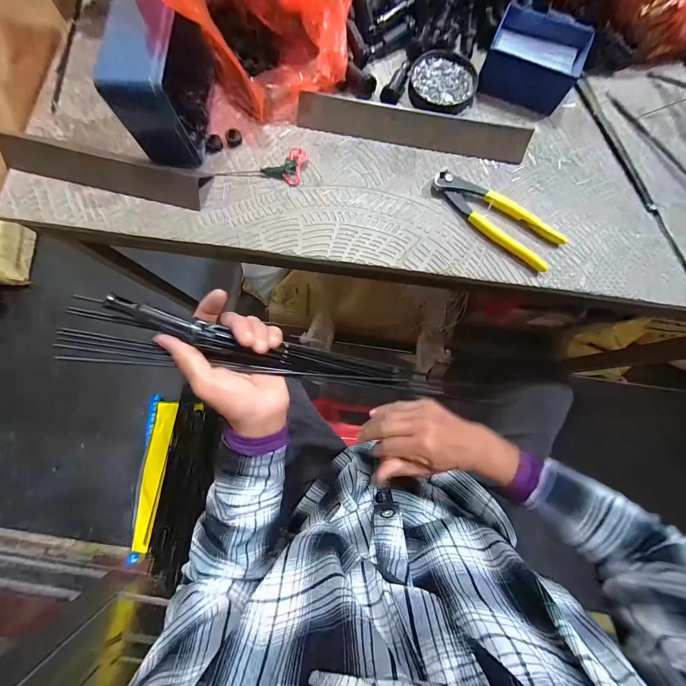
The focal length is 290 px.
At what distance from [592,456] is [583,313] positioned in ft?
3.117

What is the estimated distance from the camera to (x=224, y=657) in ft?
0.575

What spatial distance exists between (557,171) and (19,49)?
0.688m

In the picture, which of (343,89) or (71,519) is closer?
(343,89)

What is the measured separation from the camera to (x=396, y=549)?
27.0 centimetres

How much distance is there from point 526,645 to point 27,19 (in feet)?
2.616

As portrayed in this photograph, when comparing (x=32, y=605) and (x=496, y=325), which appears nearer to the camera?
(x=496, y=325)

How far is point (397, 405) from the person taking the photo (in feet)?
1.123

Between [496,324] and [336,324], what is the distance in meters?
0.532

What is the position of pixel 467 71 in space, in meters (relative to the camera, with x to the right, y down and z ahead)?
(0.165, -0.360, 0.388)

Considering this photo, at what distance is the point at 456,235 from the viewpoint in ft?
1.145

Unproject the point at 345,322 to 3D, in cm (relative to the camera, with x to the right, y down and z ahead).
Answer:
(0.9, -7.1, 102.0)

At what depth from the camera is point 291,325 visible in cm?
108.4

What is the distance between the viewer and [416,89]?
1.268ft

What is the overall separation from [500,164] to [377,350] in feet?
2.336

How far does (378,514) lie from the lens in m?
0.317

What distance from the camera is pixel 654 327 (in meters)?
0.877

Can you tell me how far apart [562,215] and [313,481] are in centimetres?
49.6

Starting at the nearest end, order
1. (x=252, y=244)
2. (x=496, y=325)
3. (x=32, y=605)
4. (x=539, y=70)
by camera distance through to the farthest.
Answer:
(x=252, y=244), (x=539, y=70), (x=496, y=325), (x=32, y=605)

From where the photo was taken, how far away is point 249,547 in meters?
0.277

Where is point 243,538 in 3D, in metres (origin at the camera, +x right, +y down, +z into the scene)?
(-0.092, 0.180, 0.269)

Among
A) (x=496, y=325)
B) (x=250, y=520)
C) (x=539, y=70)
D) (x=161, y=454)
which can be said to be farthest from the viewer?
(x=161, y=454)

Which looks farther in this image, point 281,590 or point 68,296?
point 68,296
